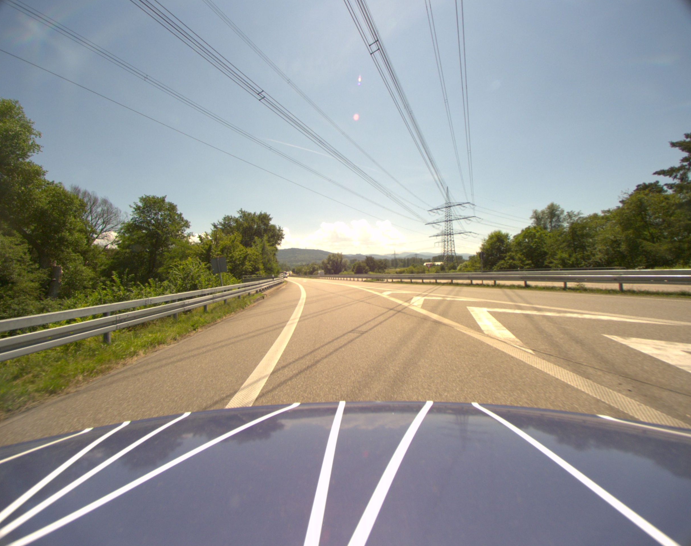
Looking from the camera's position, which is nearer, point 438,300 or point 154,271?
point 438,300

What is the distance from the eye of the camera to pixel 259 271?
3638 cm

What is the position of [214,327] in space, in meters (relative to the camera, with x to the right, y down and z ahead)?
(-4.31, 1.78, 8.39)

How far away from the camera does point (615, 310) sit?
763 cm

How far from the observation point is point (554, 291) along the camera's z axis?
41.1 feet

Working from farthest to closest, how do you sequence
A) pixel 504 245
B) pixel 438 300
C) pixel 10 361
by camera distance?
1. pixel 504 245
2. pixel 438 300
3. pixel 10 361

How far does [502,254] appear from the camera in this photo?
54.8 metres

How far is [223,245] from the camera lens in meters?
35.3

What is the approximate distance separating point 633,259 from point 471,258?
29758 mm

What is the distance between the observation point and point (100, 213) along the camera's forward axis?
46573 millimetres

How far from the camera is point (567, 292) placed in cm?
1178

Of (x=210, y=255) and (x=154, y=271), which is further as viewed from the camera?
(x=154, y=271)

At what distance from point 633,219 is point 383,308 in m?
43.9

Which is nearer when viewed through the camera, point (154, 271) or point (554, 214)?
point (154, 271)

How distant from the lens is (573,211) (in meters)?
42.6

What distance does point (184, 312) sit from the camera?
7.74m

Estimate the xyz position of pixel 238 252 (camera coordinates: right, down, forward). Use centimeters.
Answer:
(-1483, -283, 3545)

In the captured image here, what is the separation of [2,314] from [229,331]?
30842 mm

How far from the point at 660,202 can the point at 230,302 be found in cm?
5214

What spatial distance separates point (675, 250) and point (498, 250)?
3065 centimetres

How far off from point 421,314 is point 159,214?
47.6 m

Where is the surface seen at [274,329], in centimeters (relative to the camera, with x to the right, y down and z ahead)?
(-216, 169, 775)

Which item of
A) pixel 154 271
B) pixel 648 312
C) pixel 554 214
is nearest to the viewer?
pixel 648 312
